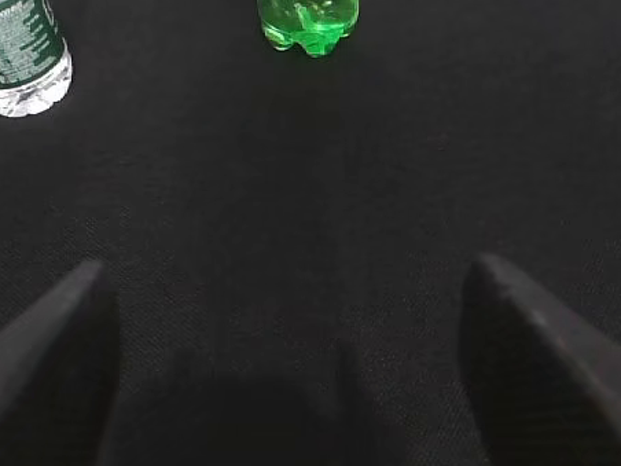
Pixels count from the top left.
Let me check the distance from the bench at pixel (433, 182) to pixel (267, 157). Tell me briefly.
Taking depth into account, the bench at pixel (433, 182) and pixel (267, 157) are 75 millimetres apart.

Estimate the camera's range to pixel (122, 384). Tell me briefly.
Measured from the camera, pixel (122, 384) is 254 millimetres away.

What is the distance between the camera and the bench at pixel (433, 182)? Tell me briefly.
The estimated depth of the bench at pixel (433, 182) from the camera is 297 millimetres.

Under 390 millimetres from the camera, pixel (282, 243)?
Yes

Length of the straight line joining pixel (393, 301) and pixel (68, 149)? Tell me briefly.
Between pixel (393, 301) and pixel (68, 149), the distance is 164 millimetres.

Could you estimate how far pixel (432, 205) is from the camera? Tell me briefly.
Pixel (432, 205) has a depth from the camera of 291 millimetres.

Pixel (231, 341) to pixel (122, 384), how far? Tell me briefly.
The segment joining pixel (231, 341) and pixel (122, 384) has a length of 42 millimetres.

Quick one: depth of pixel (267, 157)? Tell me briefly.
Pixel (267, 157) appears at a camera distance of 306 millimetres.

